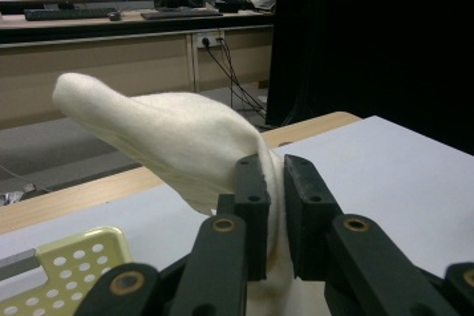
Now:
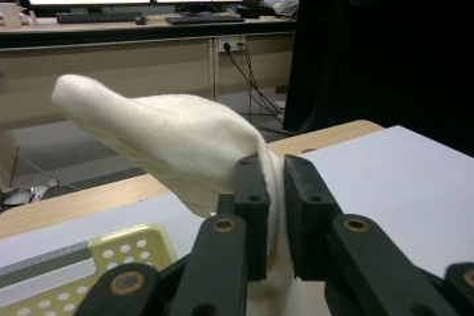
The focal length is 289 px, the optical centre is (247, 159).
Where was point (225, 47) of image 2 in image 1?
[203, 42]
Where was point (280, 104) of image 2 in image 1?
[262, 99]
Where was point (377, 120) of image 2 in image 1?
[354, 111]
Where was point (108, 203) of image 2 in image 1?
[73, 206]
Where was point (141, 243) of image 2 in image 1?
[97, 248]
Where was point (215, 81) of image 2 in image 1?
[195, 78]
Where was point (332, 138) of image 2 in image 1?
[310, 131]
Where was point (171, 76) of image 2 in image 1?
[150, 73]
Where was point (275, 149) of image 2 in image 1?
hidden
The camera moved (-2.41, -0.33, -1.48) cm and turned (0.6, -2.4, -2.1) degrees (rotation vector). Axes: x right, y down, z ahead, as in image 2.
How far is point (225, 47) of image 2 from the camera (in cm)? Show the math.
Same point in image 1: (203, 42)
Lens distortion: small
With the camera's turn undone = (203, 42) rotated by (-0.6, 2.4, 2.1) degrees = (220, 45)
Parallax in x = 220 - 225 = -5 px, too small to triangulate
Depth by eye ≈ 166.1 cm
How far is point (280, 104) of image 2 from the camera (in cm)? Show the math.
Same point in image 1: (262, 99)
Lens distortion: small
With the camera's turn undone = (262, 99) rotated by (-0.6, 2.4, 2.1) degrees = (276, 103)
Parallax in x = 276 - 280 = -4 px, too small to triangulate
Depth by eye ≈ 253.5 cm
